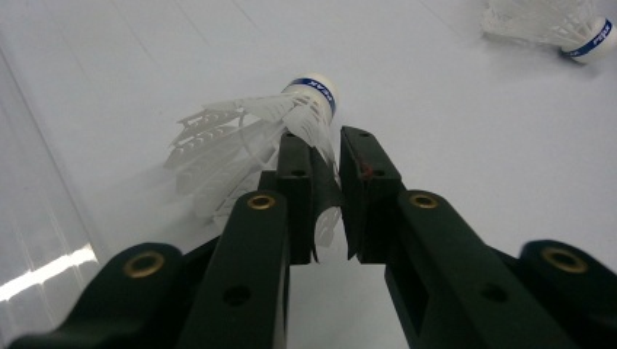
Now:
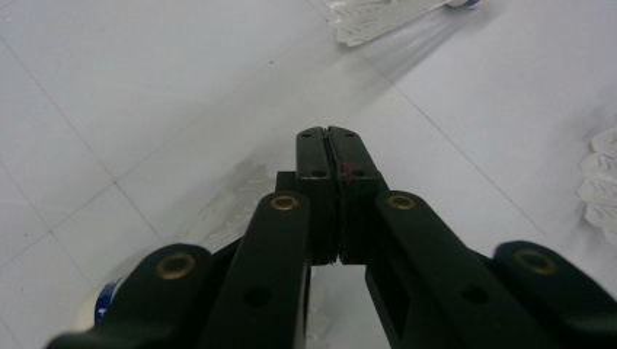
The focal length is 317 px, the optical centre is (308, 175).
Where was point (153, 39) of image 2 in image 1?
out of view
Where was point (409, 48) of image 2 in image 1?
out of view
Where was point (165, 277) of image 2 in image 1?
on the gripper
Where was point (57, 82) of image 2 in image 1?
out of view
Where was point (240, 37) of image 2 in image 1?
out of view
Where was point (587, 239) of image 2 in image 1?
[485, 45]
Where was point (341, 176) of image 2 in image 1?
on the gripper
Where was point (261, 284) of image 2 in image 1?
on the gripper
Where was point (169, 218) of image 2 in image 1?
out of view
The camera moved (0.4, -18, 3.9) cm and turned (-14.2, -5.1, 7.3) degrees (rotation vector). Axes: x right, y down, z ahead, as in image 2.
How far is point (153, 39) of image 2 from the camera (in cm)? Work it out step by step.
Same point in image 1: out of view, so can't triangulate
Estimated depth: about 14.7 cm
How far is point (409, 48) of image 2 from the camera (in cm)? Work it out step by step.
Same point in image 1: out of view, so can't triangulate
Estimated depth: about 15.1 cm
